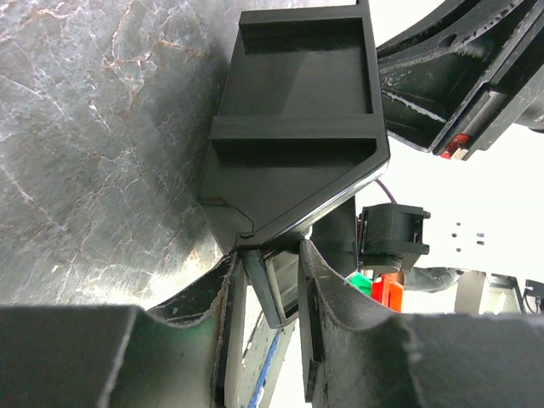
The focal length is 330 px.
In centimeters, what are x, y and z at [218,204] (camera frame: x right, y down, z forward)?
(-2.3, 0.0, 13.4)

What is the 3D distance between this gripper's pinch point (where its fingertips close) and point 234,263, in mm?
37

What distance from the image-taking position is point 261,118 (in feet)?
0.468

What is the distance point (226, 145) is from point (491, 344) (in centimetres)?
12.5

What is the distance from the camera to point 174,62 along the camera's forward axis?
0.175 meters

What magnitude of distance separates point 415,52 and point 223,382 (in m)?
0.183

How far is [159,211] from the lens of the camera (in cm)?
17.4

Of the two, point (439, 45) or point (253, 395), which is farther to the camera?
point (253, 395)

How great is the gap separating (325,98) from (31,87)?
113 millimetres

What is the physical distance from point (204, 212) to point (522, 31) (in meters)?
0.164

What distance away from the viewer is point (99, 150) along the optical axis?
0.444 ft

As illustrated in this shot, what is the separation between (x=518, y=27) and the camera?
0.489 feet

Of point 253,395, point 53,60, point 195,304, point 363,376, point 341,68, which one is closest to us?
point 363,376

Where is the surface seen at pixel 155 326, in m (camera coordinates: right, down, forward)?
(-0.015, 0.015, 0.041)

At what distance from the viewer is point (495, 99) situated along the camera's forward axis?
0.553 feet

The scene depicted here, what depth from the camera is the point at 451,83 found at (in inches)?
7.43

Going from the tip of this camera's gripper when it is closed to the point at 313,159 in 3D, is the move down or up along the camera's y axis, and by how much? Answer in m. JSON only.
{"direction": "up", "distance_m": 0.039}

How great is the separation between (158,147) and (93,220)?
0.170 ft

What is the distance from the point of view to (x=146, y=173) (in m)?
0.163

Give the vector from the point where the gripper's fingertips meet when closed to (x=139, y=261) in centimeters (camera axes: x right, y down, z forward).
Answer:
(-6.6, 0.8, 1.5)

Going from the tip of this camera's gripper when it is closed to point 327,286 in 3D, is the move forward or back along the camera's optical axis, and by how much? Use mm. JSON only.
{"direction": "back", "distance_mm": 57}

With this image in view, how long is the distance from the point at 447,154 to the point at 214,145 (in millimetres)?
144

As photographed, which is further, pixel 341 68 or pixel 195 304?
pixel 341 68

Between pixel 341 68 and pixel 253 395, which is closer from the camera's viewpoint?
pixel 341 68

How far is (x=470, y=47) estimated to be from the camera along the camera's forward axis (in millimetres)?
162

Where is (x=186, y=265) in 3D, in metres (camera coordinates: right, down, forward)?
(-0.055, 0.037, 0.203)

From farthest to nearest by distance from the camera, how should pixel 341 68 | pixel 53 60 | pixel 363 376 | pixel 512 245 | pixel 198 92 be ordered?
pixel 512 245 > pixel 198 92 > pixel 341 68 > pixel 53 60 > pixel 363 376
